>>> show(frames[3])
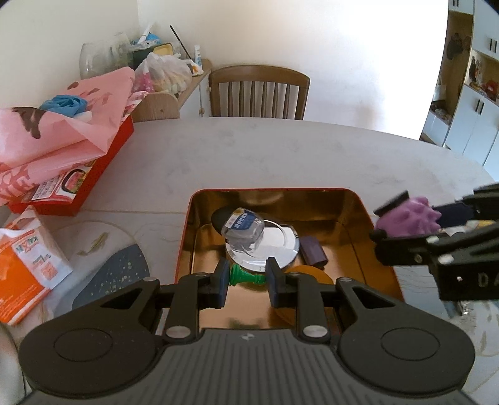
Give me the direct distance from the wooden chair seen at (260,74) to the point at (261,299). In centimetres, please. Approximately 98.9 cm.
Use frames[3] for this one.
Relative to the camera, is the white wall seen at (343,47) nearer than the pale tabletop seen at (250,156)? No
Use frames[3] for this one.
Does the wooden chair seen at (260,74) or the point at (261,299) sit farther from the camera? The wooden chair seen at (260,74) lies farther out.
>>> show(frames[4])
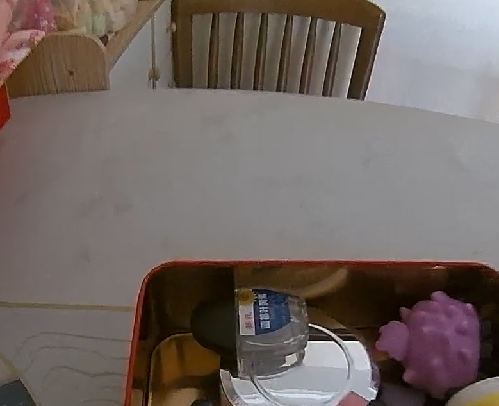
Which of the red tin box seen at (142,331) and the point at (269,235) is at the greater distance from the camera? I think the point at (269,235).
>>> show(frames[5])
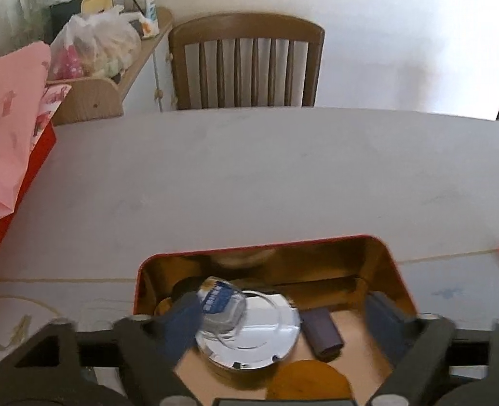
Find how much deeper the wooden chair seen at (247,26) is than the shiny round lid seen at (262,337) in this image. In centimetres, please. It's 72.8 cm farther away.
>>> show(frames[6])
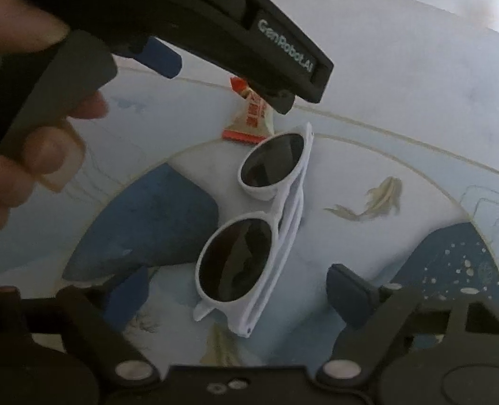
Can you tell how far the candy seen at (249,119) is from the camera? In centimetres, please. 22.0 cm or so.
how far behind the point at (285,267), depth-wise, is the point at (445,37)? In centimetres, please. That's about 14.9 cm.
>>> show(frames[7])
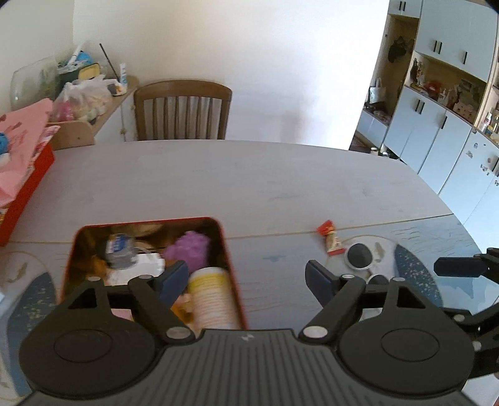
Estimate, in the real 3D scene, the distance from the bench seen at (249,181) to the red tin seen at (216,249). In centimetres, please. They're about 21.1 cm apart.
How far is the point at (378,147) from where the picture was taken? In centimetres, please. Roughly 250.6 cm.
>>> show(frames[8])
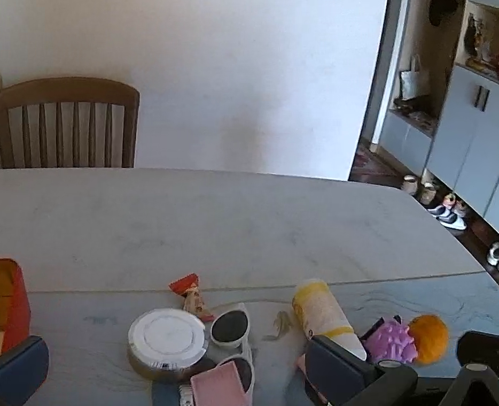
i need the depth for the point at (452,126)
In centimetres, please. Somewhere near 241.3 cm.
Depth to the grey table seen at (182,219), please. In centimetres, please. It's roughly 56.5 cm from the lens.
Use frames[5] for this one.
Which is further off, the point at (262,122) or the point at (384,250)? It's the point at (262,122).
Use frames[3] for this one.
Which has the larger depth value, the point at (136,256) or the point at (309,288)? The more distant is the point at (136,256).
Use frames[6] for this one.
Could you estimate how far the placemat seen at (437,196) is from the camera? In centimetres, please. It's about 19.8 cm away.
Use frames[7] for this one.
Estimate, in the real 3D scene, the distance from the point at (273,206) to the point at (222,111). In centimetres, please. The distance is about 77.7 cm.
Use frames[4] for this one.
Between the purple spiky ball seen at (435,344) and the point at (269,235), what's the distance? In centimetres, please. It's about 15.5 cm.
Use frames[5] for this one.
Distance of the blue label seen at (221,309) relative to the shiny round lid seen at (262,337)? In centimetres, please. approx 3.5 cm
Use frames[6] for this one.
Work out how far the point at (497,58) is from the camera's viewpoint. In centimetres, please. The camera is 30.4 cm from the point at (497,58).
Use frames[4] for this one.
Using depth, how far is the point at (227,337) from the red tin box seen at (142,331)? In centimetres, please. 3.9 cm
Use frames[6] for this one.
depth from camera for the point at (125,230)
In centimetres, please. Its depth is about 18.6 cm.
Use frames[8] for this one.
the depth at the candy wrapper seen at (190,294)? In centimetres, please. I'd say 41.1 cm.
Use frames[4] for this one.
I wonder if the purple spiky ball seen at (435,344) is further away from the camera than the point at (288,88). No
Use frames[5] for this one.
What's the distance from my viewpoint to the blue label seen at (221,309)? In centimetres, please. It's 23.5 cm away.
